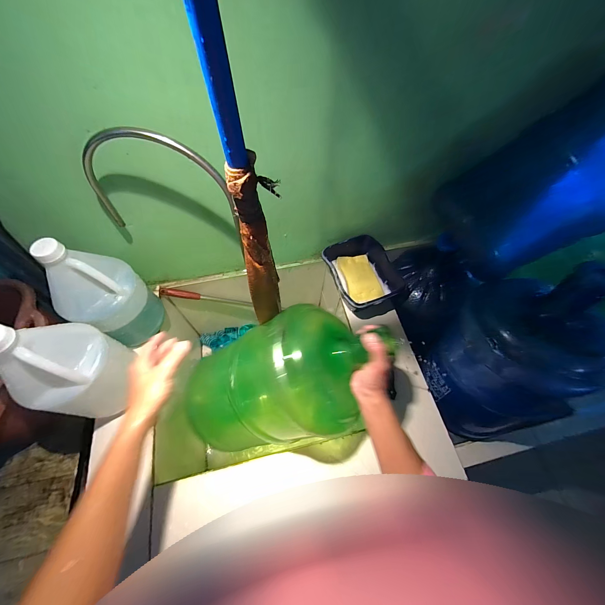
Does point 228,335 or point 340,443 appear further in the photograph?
point 228,335

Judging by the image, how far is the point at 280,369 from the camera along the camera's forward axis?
1.402 ft

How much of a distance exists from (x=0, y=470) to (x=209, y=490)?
1.597ft

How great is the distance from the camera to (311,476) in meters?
0.557

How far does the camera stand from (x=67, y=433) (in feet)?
2.001

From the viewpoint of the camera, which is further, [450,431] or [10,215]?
[450,431]

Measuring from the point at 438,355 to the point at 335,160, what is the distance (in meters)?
0.505

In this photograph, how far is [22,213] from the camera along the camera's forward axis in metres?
0.488

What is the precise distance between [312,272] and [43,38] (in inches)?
32.38

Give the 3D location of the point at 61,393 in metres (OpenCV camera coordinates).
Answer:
(-0.413, 0.156, 0.450)

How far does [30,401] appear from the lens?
422 millimetres

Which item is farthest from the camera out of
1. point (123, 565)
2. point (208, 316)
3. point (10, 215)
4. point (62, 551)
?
point (208, 316)

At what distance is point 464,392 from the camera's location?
593mm

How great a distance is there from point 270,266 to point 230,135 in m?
0.196

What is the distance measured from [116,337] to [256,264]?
0.400 m

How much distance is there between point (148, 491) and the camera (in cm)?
51.6

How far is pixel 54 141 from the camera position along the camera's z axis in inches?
17.48

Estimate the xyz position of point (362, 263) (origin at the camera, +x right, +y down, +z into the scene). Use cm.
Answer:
(17.3, -11.3, 76.1)

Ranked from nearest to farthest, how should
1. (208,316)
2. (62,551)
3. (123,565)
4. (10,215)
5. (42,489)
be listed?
(62,551), (123,565), (10,215), (42,489), (208,316)

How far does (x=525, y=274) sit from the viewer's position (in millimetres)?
658

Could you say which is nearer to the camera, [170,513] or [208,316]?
[170,513]

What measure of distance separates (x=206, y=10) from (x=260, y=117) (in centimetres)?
30.3

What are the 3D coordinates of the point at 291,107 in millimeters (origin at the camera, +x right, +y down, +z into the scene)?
(-19, -321, 434)
